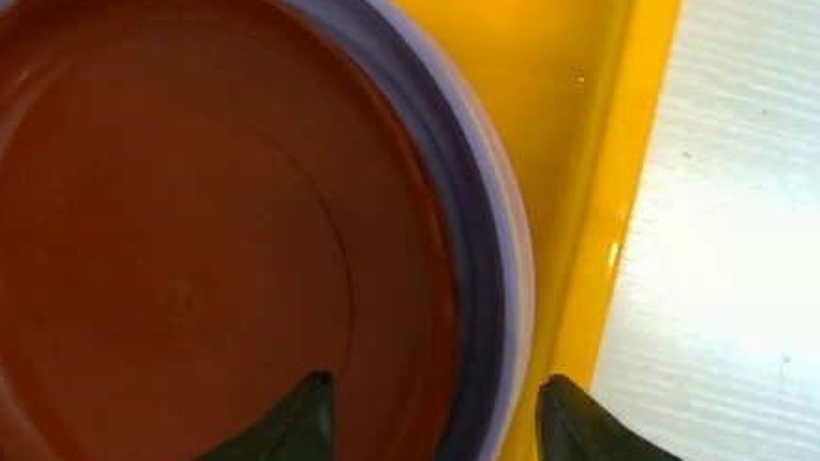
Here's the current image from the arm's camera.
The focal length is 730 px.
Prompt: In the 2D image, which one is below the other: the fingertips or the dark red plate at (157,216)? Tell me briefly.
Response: The fingertips appear below the dark red plate at (157,216) in the 2D image.

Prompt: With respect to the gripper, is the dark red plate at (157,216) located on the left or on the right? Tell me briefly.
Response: My answer: left.

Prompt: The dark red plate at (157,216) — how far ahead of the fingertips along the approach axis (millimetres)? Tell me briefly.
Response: About 66 mm along the axis.

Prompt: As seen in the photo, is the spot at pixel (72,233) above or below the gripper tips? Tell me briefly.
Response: The spot at pixel (72,233) appears above the gripper tips in the photo.

